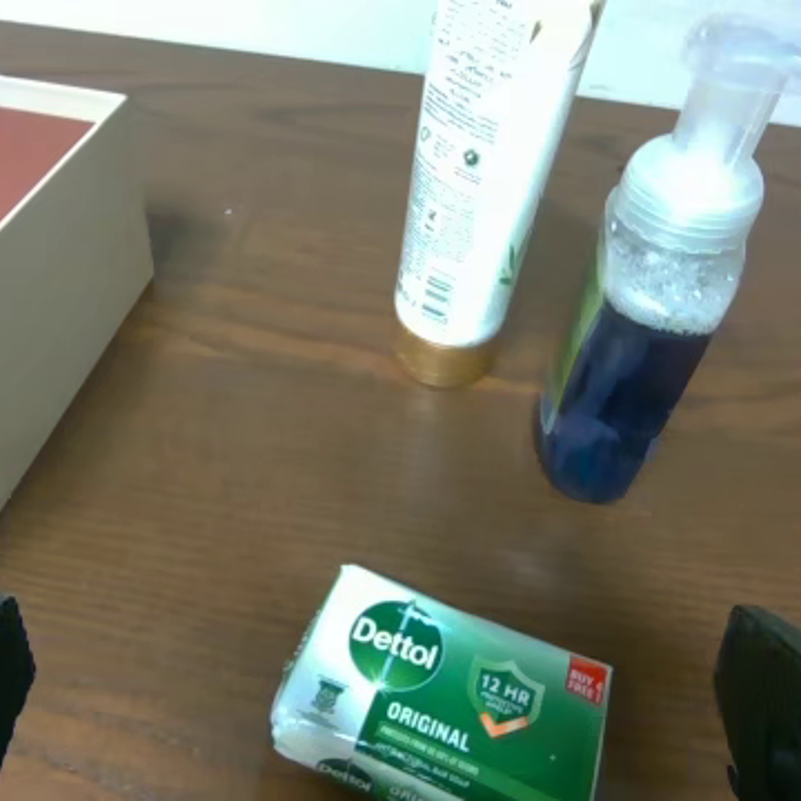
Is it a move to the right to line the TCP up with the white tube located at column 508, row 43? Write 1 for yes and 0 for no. 1
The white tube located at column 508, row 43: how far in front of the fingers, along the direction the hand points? 6.9 in or so.
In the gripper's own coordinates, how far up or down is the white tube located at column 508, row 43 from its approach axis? You'd move 3.1 in up.
